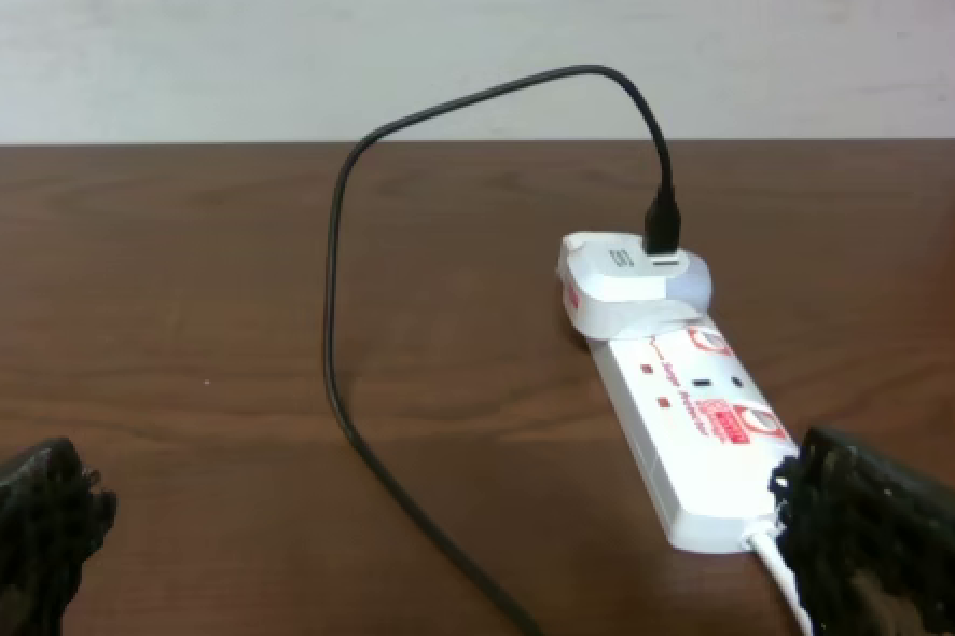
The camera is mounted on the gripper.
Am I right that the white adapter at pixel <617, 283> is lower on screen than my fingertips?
No.

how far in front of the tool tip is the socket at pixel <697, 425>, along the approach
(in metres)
0.163 metres in the pointing direction.

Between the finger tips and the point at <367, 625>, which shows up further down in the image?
The point at <367, 625> is further down in the image.

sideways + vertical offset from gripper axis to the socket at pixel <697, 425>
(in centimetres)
You'd move 11.3 centimetres to the right and 11.9 centimetres down.

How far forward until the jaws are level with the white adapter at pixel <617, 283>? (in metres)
0.228 metres along the approach axis.

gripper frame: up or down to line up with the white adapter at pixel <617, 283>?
You'd move down.

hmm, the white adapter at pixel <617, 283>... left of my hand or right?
Right, I think.

